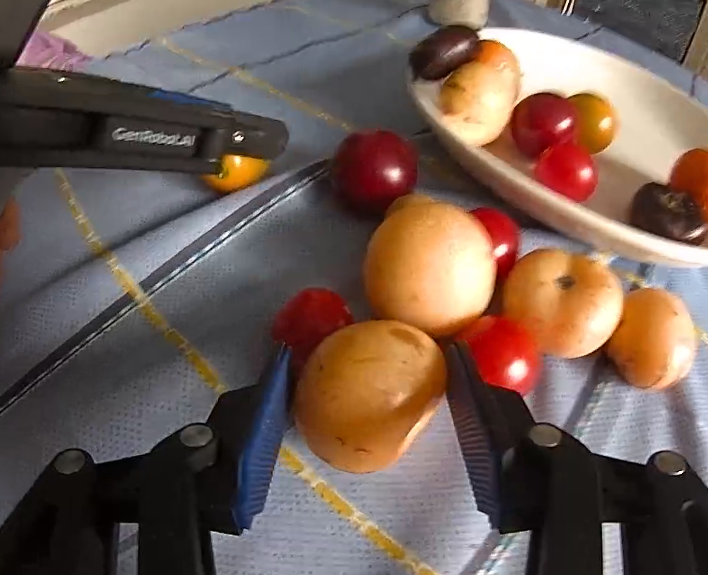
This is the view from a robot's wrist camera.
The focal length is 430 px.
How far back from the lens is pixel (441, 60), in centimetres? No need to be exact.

19

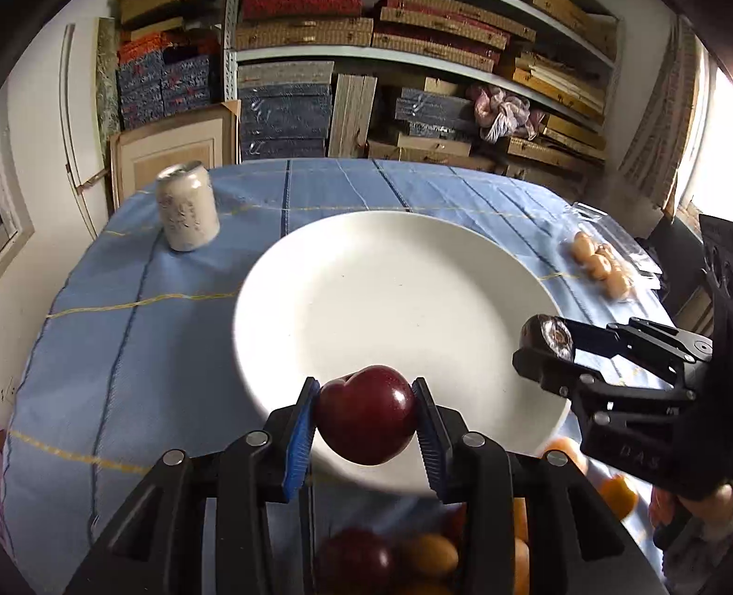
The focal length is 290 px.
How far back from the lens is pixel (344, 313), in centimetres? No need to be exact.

23

